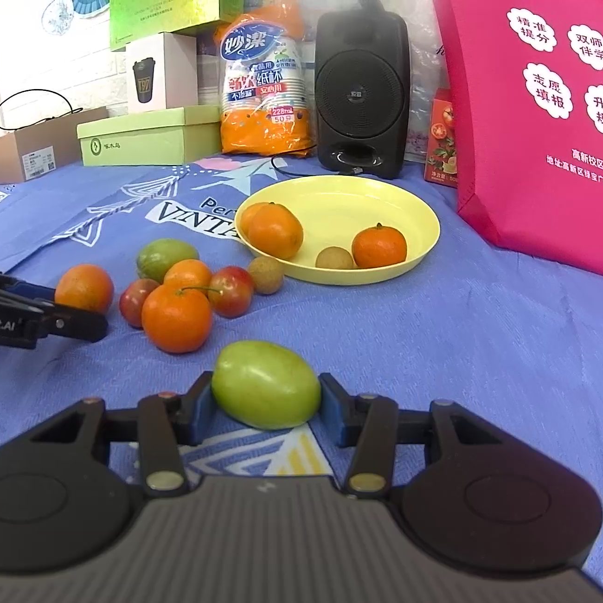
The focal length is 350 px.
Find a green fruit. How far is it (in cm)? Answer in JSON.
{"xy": [262, 384], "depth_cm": 11.8}
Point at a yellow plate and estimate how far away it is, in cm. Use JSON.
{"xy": [332, 208], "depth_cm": 34.0}
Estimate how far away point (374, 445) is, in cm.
6.9
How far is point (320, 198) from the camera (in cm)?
35.9
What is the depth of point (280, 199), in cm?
35.1
